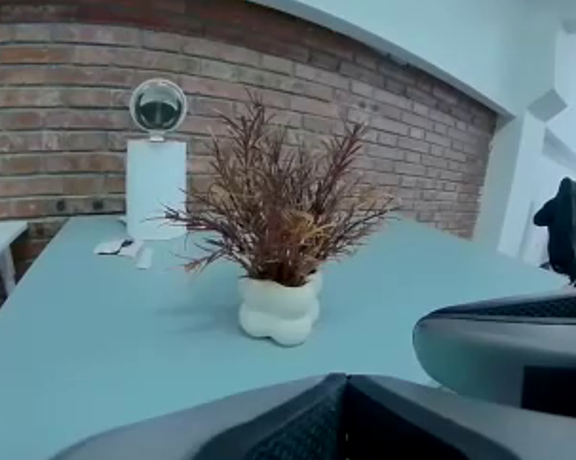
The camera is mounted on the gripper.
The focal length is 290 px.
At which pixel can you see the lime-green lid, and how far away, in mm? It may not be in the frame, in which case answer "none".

none

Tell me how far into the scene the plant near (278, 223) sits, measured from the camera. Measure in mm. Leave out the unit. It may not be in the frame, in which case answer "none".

264

